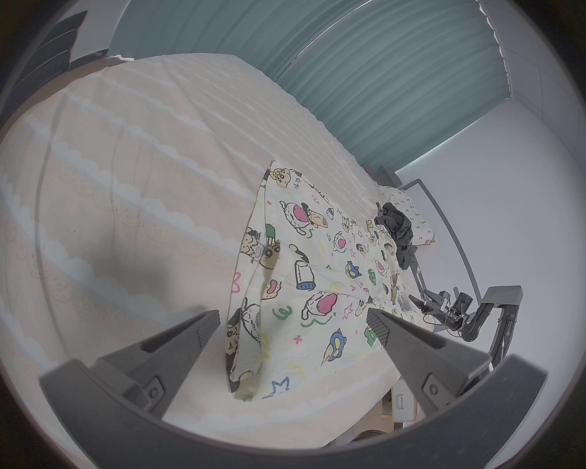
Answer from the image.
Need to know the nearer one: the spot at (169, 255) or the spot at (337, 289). That would be the spot at (169, 255).
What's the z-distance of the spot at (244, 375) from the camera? 9.4 cm from the camera.
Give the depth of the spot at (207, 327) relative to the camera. 7.6 cm.
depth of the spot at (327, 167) The camera is 52.2 cm from the spot at (327, 167).
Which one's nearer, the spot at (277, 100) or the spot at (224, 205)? That would be the spot at (224, 205).
